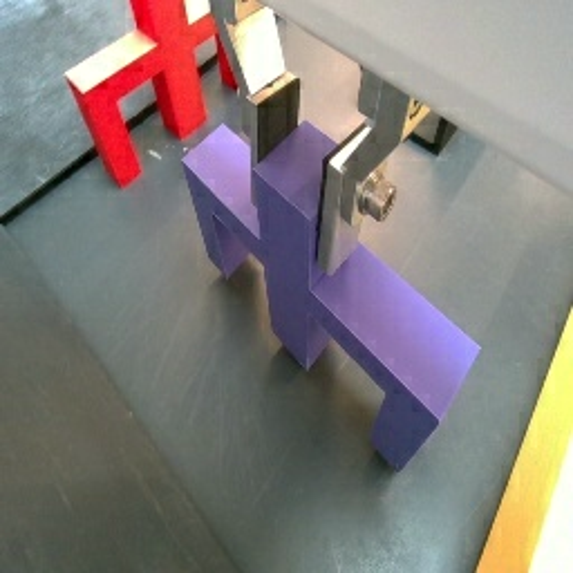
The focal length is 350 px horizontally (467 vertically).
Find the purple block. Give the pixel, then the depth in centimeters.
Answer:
(312, 280), 16.1 centimetres
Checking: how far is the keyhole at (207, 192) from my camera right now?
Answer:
This photo doesn't show any keyhole.
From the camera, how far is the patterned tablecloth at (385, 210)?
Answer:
I don't see any patterned tablecloth in this image.
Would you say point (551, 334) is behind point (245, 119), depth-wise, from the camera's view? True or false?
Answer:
true
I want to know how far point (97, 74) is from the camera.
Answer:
25.1 centimetres
